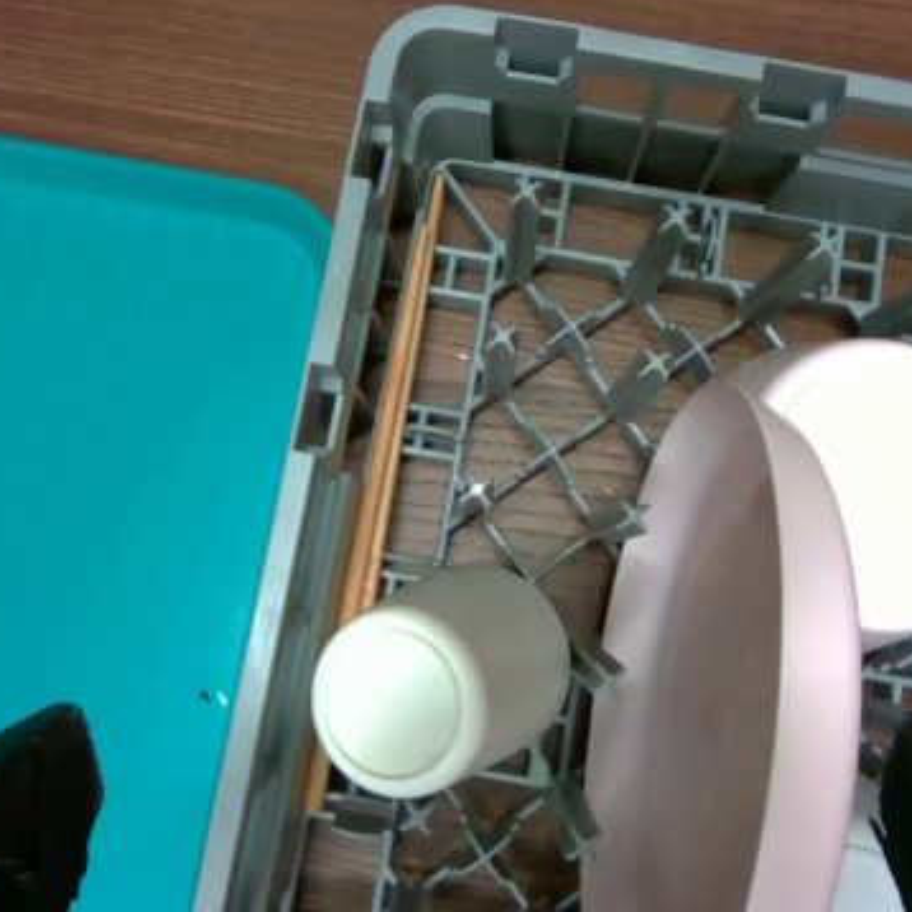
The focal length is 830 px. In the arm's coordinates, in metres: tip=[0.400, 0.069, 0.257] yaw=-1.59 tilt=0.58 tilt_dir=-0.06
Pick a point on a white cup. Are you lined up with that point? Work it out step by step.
White cup: pixel (439, 673)
Spot straight below the gripper: (474, 642)
Offset right in the image ~ -0.011 m
Offset up in the image ~ -0.009 m
Image right, in the arm's axes = (cos(yaw), sin(yaw)) = (cos(-1.59), sin(-1.59)) = (-0.019, -1.000)
Image up, in the arm's axes = (-sin(yaw), cos(yaw)) = (1.000, -0.019)
Move = offset right * image right + offset up * image up = -0.011 * (-0.019, -1.000) + (-0.009) * (1.000, -0.019) = (-0.009, 0.011) m
Goal = tip + move = (0.400, 0.069) + (-0.009, 0.011) = (0.391, 0.080) m
Length of the move = sqrt((-0.009)**2 + 0.011**2) = 0.014 m
Lined up (within 0.02 m)? 0.014 < 0.02, so yes
